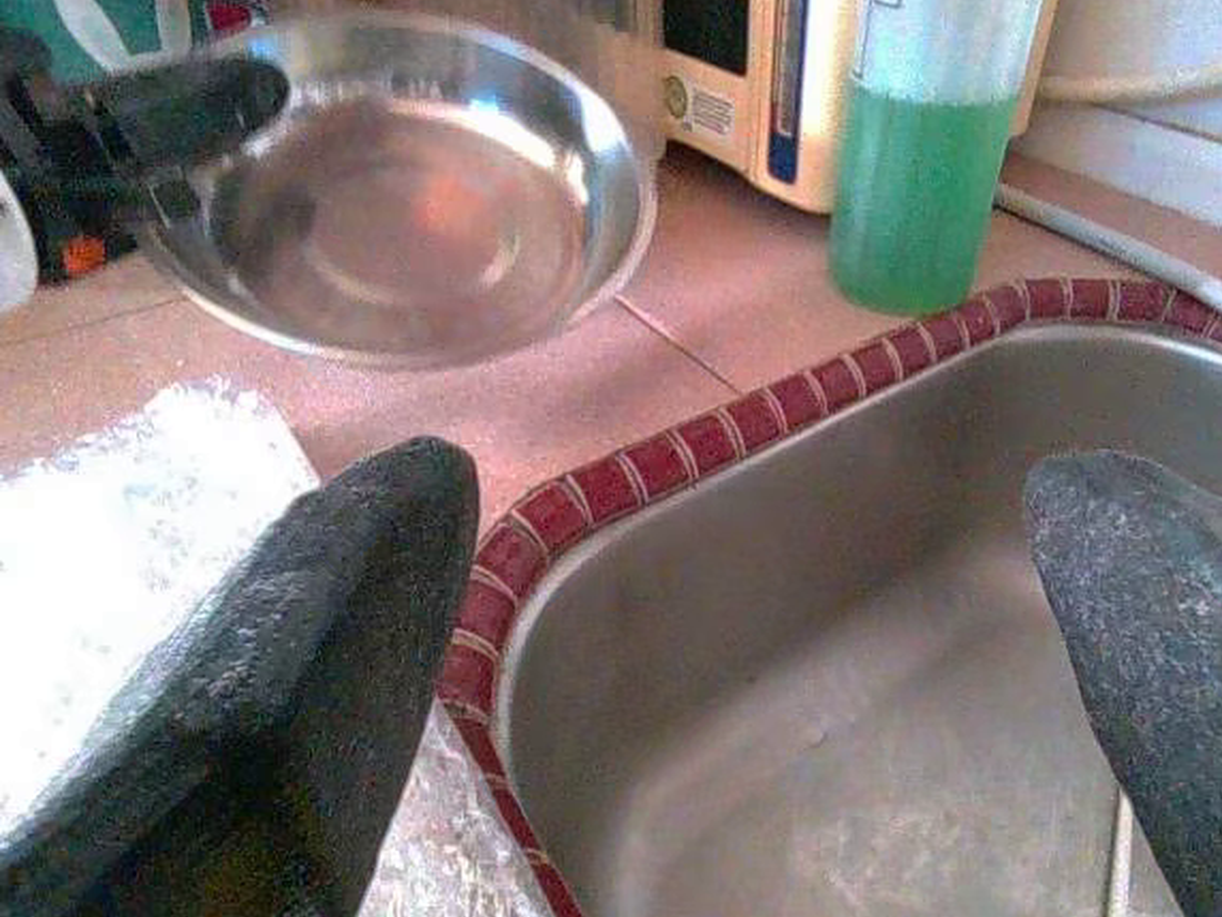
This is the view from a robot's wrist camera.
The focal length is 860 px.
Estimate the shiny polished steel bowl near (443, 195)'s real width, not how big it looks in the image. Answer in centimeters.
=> Approx. 13.5 centimetres
